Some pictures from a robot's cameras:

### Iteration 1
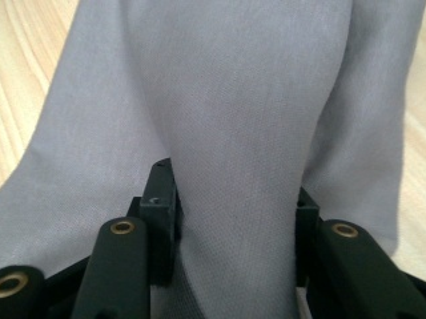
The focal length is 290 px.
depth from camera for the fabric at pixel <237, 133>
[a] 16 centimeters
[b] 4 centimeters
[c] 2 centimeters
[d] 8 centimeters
d
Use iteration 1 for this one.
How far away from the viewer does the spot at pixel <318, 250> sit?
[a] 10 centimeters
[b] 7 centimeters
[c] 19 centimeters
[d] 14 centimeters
b

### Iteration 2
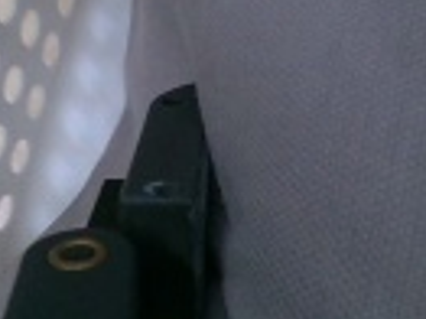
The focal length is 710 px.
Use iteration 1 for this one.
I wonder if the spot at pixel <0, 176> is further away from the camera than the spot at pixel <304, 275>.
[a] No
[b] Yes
b
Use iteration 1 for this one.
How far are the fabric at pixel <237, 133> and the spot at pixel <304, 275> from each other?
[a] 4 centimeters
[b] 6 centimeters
a
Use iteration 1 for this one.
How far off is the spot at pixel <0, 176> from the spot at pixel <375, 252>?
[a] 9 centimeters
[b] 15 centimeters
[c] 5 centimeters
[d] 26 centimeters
b
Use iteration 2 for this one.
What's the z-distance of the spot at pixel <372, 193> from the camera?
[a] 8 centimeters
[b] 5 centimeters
a
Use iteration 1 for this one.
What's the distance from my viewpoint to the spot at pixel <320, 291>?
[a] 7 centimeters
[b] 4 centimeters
a
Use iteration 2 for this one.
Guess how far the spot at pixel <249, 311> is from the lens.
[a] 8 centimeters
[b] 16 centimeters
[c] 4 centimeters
a
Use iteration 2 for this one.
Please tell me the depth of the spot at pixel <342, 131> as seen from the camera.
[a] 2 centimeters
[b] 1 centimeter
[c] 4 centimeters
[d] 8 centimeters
d
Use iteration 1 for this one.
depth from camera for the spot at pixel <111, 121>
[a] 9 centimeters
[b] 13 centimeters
b
